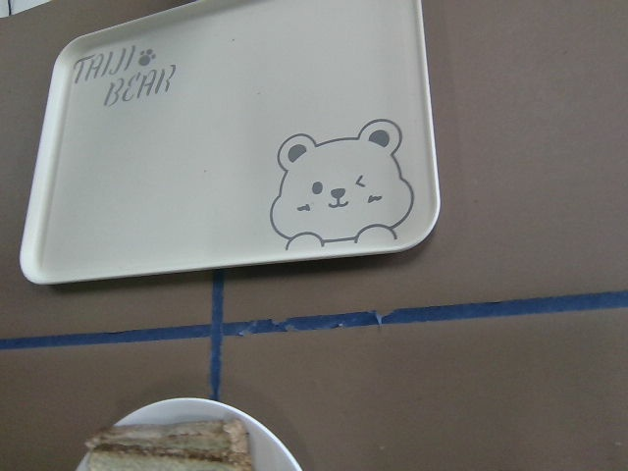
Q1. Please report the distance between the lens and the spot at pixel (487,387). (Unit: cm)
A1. About 28.7 cm.

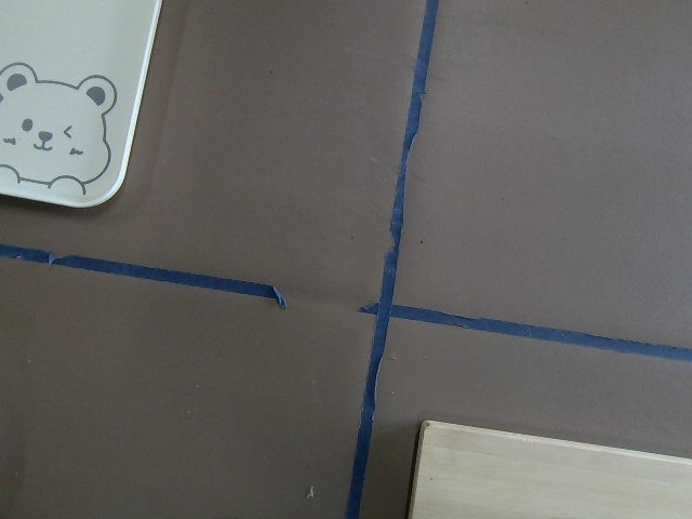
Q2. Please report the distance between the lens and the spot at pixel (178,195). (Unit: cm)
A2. About 40.6 cm.

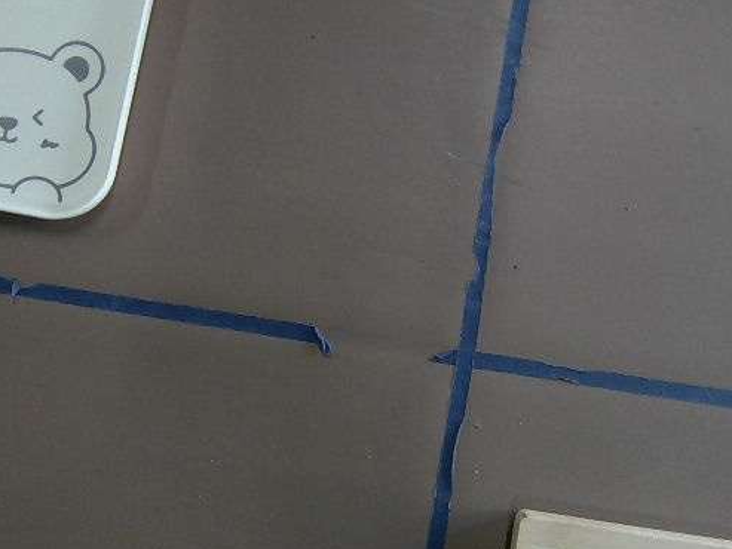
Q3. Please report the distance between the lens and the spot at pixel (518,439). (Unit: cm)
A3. About 39.2 cm.

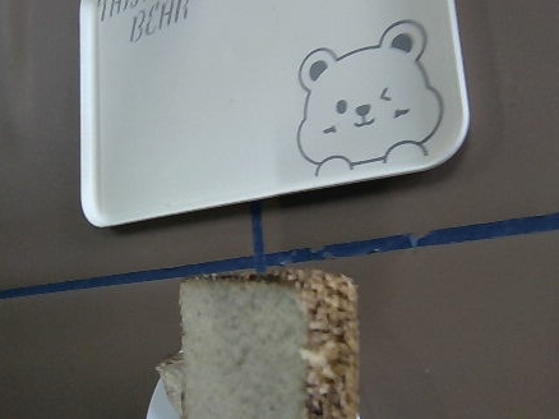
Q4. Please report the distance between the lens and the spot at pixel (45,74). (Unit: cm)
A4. About 66.6 cm.

